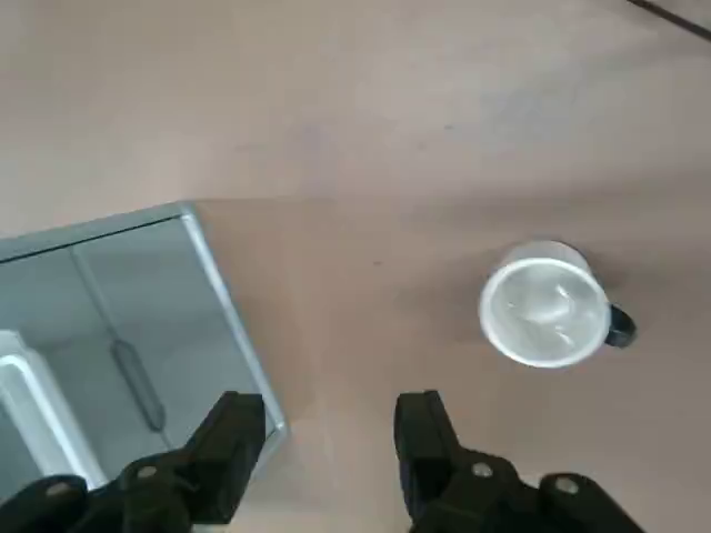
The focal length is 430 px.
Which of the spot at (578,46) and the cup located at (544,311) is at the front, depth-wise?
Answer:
Going with the spot at (578,46).
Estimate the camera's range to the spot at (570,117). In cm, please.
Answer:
Around 37.1 cm.
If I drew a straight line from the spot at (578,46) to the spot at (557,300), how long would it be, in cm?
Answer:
They're about 22.6 cm apart.
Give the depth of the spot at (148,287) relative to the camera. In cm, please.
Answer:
It's about 47.9 cm away.
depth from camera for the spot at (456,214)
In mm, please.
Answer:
Approximately 433 mm.
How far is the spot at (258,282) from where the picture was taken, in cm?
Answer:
About 55.2 cm from the camera.
